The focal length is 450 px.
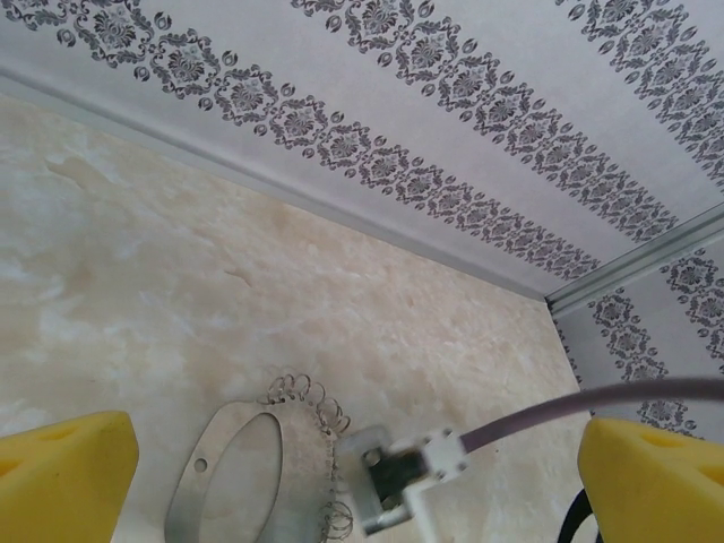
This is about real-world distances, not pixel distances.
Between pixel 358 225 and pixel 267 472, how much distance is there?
0.331 meters

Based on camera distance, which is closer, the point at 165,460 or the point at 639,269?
the point at 165,460

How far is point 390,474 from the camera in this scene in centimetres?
18.2

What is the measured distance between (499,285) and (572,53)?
37.7 cm

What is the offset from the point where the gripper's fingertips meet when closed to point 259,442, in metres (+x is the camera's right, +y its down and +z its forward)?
(-0.074, 0.094, 0.247)

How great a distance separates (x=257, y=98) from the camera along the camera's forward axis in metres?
0.438

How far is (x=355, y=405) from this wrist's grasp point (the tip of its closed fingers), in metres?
0.336

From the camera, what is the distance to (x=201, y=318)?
36.4cm

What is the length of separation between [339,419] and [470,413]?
7.52 inches

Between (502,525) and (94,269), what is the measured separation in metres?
0.454

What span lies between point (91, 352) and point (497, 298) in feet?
1.873

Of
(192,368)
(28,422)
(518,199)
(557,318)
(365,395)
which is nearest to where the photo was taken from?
(28,422)

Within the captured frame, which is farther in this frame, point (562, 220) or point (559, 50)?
point (562, 220)

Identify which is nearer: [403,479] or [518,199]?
[403,479]

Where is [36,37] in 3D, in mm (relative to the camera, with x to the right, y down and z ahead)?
(-262, -196, 364)

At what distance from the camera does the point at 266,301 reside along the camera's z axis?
414 mm

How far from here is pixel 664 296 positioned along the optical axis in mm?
740

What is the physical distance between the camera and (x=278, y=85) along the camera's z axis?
0.430m

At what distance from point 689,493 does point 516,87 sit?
480 millimetres

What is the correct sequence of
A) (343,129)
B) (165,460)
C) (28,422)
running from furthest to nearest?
1. (343,129)
2. (165,460)
3. (28,422)

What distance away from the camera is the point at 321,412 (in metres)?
0.390

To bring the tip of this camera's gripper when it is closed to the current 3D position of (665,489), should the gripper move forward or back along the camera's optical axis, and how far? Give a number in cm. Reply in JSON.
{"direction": "back", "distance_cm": 2.4}

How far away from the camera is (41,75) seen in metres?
0.384

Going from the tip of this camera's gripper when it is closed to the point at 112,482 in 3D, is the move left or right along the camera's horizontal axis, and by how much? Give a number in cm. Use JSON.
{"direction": "left", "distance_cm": 4.9}

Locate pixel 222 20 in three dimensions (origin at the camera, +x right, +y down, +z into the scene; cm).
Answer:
(-11.2, -21.5, 37.3)

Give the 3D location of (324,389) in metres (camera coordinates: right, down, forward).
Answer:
(-0.028, 0.104, 0.404)

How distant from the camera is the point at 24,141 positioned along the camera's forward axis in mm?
344
